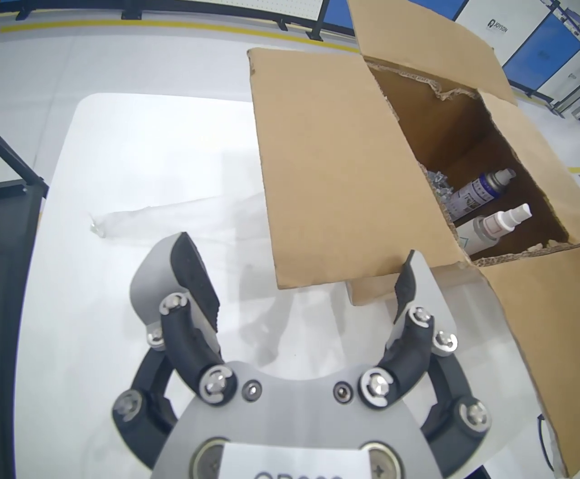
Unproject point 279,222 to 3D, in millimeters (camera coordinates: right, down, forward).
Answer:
(-8, -10, 126)

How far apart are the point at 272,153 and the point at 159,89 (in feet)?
4.921

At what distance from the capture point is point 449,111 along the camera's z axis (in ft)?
0.982

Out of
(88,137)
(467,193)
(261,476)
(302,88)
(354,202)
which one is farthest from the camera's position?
(467,193)

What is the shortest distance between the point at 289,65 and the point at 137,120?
0.856 ft

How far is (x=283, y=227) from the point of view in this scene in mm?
125

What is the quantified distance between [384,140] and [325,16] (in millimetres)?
2422

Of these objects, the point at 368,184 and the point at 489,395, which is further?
the point at 489,395

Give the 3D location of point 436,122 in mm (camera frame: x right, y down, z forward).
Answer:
(214, -178, 315)

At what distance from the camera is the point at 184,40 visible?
4.623 feet

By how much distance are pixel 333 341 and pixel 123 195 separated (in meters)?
0.311

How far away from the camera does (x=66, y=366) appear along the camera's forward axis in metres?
0.179

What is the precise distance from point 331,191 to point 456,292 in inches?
12.16

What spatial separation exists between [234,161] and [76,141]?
0.213 meters

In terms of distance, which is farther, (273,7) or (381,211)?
(273,7)

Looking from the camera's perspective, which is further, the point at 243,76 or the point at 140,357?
the point at 243,76

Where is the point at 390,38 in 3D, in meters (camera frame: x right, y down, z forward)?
(0.113, -0.237, 0.238)

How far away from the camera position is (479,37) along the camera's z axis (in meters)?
2.099

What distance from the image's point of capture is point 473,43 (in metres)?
0.298

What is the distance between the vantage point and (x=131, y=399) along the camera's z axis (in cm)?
6.4

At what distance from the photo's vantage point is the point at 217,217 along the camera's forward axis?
279mm

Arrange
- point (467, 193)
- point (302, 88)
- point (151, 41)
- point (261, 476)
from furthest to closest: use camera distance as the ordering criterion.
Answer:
point (151, 41), point (467, 193), point (302, 88), point (261, 476)

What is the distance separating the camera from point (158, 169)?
28.7cm
